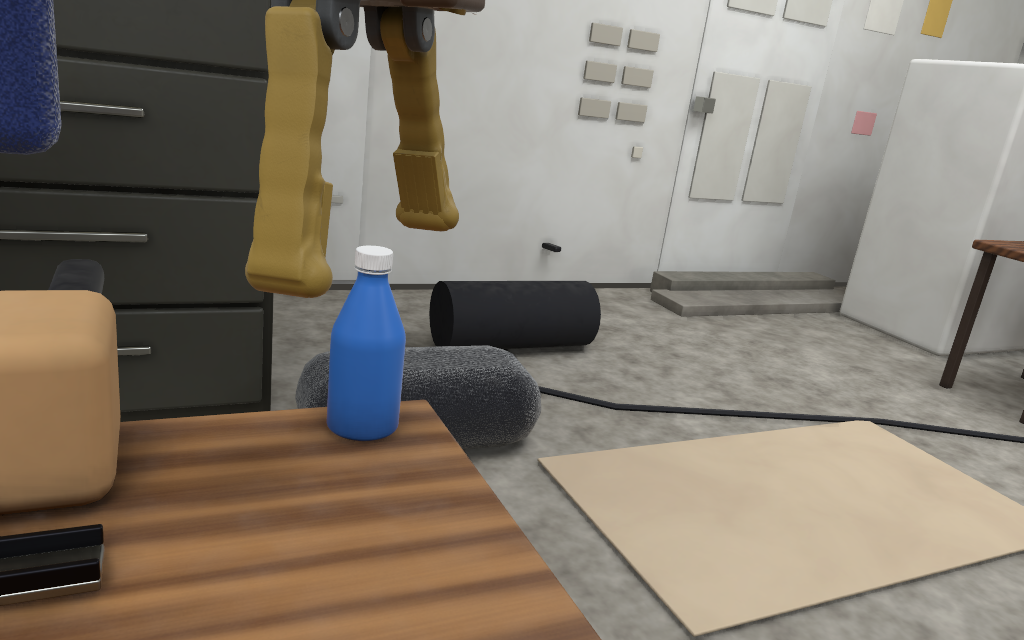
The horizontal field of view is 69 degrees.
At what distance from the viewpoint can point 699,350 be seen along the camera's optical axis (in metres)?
3.343

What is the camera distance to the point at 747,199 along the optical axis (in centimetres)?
446.0

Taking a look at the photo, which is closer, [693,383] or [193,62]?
[193,62]

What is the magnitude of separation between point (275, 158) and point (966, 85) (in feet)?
13.533

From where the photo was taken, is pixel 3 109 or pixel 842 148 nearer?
pixel 3 109

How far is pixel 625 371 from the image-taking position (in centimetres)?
298.1

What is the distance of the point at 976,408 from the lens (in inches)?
121.49

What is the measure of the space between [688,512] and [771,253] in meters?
3.098

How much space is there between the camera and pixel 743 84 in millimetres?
4163

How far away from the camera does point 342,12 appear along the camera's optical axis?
9.74 inches

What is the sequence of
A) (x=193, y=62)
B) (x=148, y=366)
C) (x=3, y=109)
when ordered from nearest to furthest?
(x=3, y=109), (x=193, y=62), (x=148, y=366)

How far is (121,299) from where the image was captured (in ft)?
6.357

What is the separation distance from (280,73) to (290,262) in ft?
0.207

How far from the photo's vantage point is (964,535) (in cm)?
207.6

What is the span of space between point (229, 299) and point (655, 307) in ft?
7.939

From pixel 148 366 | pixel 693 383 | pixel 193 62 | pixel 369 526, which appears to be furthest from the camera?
pixel 693 383

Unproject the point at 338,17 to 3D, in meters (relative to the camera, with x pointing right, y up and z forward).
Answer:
(-0.058, 0.101, 0.247)

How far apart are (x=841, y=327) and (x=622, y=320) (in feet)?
4.260

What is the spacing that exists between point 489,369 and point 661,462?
603mm

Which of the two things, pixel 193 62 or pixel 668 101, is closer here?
pixel 193 62

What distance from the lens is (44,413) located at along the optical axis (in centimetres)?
48.3

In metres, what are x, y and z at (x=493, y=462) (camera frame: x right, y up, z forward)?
(-0.054, -0.416, 2.159)

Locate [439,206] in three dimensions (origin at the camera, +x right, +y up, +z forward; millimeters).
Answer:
(-34, 54, 351)
